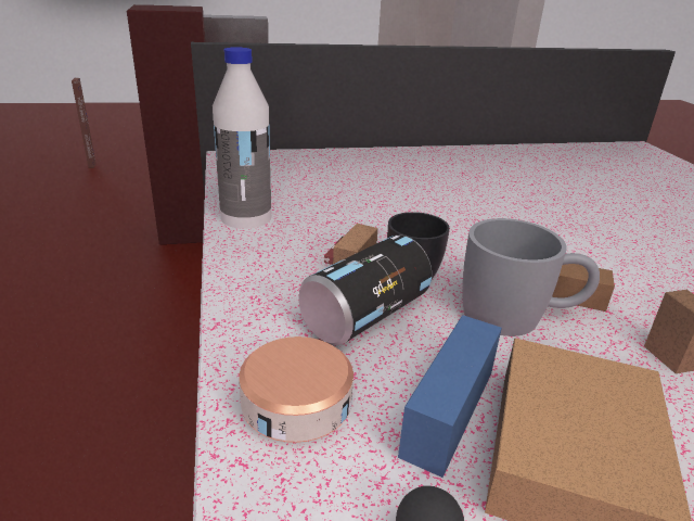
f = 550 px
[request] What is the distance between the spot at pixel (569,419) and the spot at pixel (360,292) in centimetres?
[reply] 19 centimetres
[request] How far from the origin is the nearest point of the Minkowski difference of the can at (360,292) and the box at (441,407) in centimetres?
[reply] 7 centimetres
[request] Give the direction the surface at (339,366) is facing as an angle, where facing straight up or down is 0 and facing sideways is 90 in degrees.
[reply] 0 deg
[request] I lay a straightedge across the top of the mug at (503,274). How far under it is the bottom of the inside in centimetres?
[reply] 8 centimetres
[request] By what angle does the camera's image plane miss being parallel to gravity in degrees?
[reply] 30 deg
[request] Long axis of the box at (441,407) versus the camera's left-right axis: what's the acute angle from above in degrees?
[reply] 62 deg
